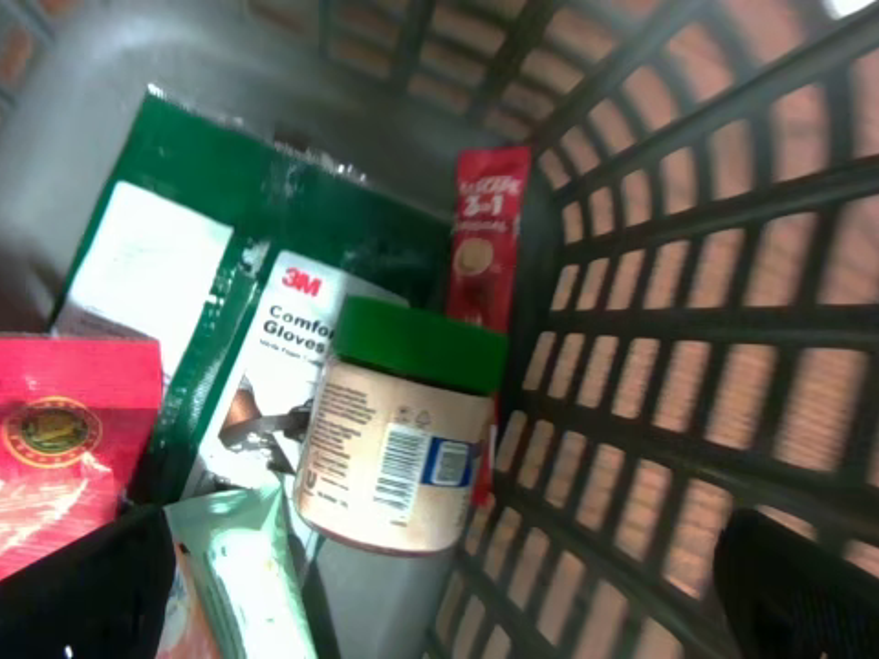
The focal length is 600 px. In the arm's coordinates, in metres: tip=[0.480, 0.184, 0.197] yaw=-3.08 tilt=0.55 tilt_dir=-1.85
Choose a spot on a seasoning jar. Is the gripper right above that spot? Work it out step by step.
Seasoning jar: pixel (412, 374)
Spot straight below the gripper: (373, 448)
Offset right in the image: about 0.013 m
Offset up in the image: about 0.024 m
Image right, in the arm's axes = (cos(yaw), sin(yaw)) = (cos(-3.08), sin(-3.08)) = (-0.998, -0.062)
Image up, in the arm's axes = (-sin(yaw), cos(yaw)) = (0.062, -0.998)
Move = offset right * image right + offset up * image up = 0.013 * (-0.998, -0.062) + 0.024 * (0.062, -0.998) = (-0.011, -0.025) m
Target = tip + move = (0.480, 0.184) + (-0.011, -0.025) = (0.469, 0.159) m
Distance to move = sqrt((-0.011)^2 + (-0.025)^2) = 0.027 m
Lined up (within 0.02 m)? 0.027 >= 0.02, so no
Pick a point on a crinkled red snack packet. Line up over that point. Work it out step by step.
Crinkled red snack packet: pixel (2, 421)
Spot straight below the gripper: (373, 448)
Offset right in the image: about -0.123 m
Offset up in the image: about 0.007 m
Image right, in the arm's axes = (cos(yaw), sin(yaw)) = (cos(-3.08), sin(-3.08)) = (-0.998, -0.062)
Image up, in the arm's axes = (-sin(yaw), cos(yaw)) = (0.062, -0.998)
Move = offset right * image right + offset up * image up = -0.123 * (-0.998, -0.062) + 0.007 * (0.062, -0.998) = (0.123, 0.001) m
Target = tip + move = (0.480, 0.184) + (0.123, 0.001) = (0.603, 0.185) m
Distance to move = sqrt(0.123^2 + 0.001^2) = 0.123 m
Lined up before the move (within 0.02 m)? 0.123 >= 0.02, so no
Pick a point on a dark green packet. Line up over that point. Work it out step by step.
Dark green packet: pixel (292, 207)
Spot straight below the gripper: (373, 448)
Offset right in the image: about -0.031 m
Offset up in the image: about 0.093 m
Image right, in the arm's axes = (cos(yaw), sin(yaw)) = (cos(-3.08), sin(-3.08)) = (-0.998, -0.062)
Image up, in the arm's axes = (-sin(yaw), cos(yaw)) = (0.062, -0.998)
Move = offset right * image right + offset up * image up = -0.031 * (-0.998, -0.062) + 0.093 * (0.062, -0.998) = (0.037, -0.091) m
Target = tip + move = (0.480, 0.184) + (0.037, -0.091) = (0.517, 0.093) m
Distance to move = sqrt(0.037^2 + (-0.091)^2) = 0.098 m
Lined up before the move (within 0.02 m)? 0.098 >= 0.02, so no
